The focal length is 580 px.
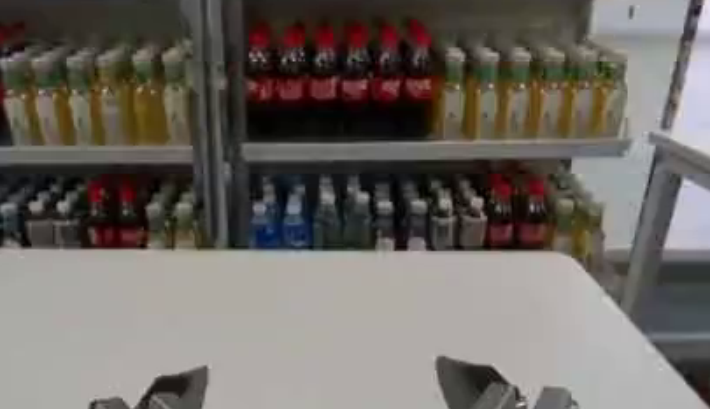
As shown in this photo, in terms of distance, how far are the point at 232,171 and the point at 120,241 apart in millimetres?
348

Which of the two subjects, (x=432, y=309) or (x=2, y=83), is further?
(x=2, y=83)

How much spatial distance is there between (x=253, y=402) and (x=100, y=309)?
0.674 ft

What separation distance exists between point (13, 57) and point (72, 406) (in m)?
1.170

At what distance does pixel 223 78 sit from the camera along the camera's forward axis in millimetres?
1231

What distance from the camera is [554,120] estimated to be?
1.385 m

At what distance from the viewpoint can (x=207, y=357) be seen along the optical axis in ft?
1.530

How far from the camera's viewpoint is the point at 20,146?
1.303 metres

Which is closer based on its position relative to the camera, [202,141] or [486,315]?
[486,315]

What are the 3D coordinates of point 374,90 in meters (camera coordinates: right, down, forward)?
(0.040, -0.252, 1.339)

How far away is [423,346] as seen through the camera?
0.495 metres

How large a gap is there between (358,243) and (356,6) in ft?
2.005

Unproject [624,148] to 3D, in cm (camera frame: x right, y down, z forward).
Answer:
(62.3, -12.6, 140.8)

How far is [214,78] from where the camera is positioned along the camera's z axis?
3.963 ft

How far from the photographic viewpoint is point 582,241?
1.464 metres

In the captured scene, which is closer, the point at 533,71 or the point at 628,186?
the point at 533,71

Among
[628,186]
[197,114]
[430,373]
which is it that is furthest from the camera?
[628,186]

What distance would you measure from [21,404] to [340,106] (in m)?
1.048

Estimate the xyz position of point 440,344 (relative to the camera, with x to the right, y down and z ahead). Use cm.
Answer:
(7.3, 12.1, 50.0)

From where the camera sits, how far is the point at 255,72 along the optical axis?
131.7 cm

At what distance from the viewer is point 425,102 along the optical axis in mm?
1372

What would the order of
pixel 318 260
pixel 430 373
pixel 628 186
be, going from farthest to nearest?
pixel 628 186
pixel 318 260
pixel 430 373

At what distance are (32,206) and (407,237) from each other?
0.918m
